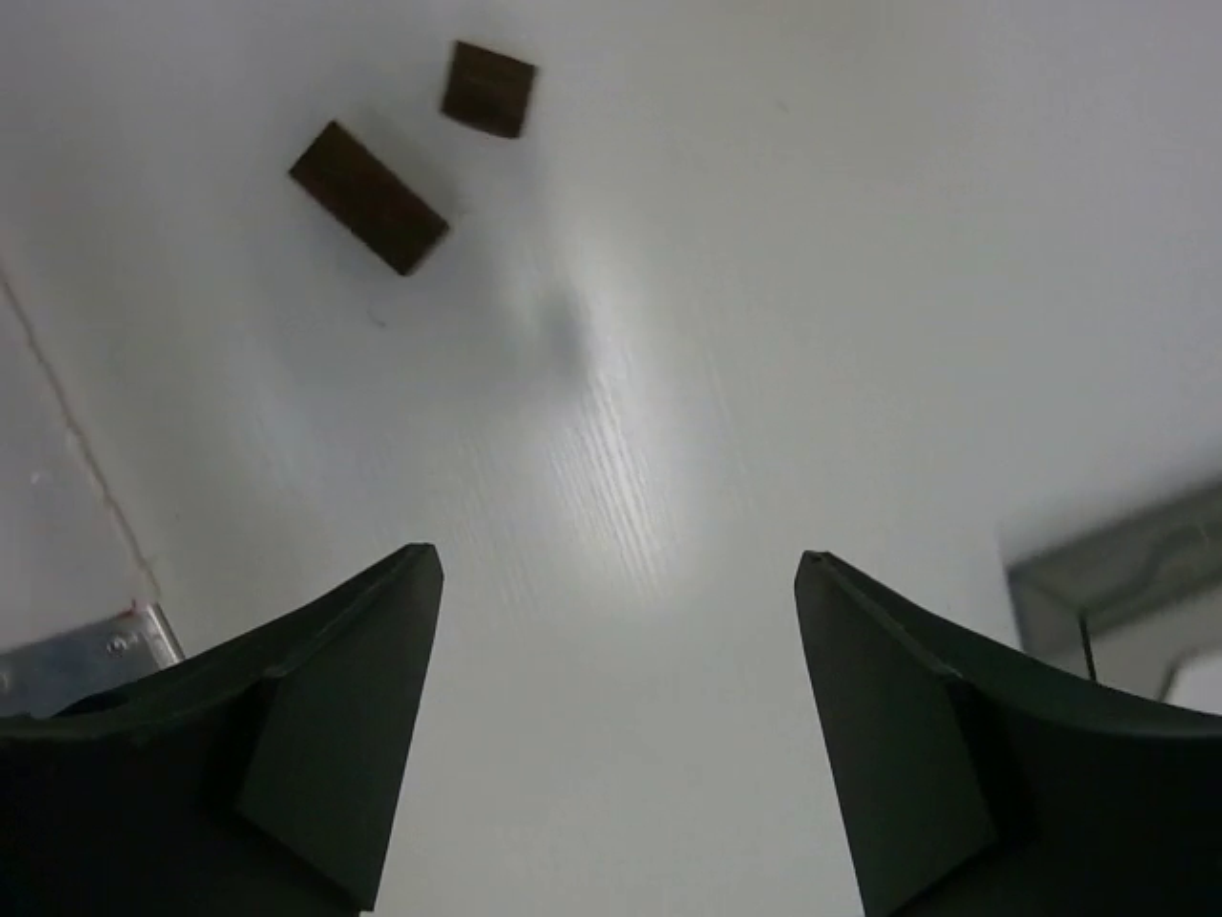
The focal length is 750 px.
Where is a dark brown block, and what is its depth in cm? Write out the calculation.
Location: (337, 170)
Opposite edges: (345, 225), (392, 174)
Size in pixels = sqrt((392 - 345)**2 + (225 - 174)**2) = 69 px
Real size ~ 2.9 cm
Depth = focal length * real size / size in pixels = 750 * 2.9 / 69 = 31.5 cm
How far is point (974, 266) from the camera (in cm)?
39.6
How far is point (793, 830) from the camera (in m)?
0.46
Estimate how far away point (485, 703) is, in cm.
40.1
